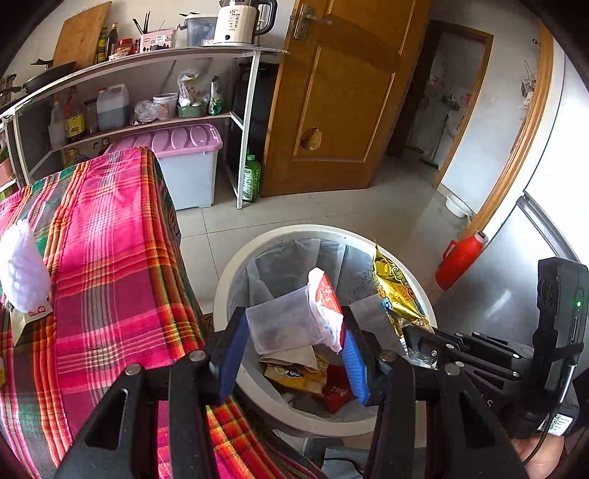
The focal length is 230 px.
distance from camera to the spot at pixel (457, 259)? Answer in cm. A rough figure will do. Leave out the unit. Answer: 82
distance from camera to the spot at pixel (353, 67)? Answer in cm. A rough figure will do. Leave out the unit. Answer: 76
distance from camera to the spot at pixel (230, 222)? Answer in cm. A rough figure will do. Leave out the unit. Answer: 97
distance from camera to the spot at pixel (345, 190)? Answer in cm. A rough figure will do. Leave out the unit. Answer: 139
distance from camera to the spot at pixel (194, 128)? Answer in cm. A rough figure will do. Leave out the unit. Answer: 90
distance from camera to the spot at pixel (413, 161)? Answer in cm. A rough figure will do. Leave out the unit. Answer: 248
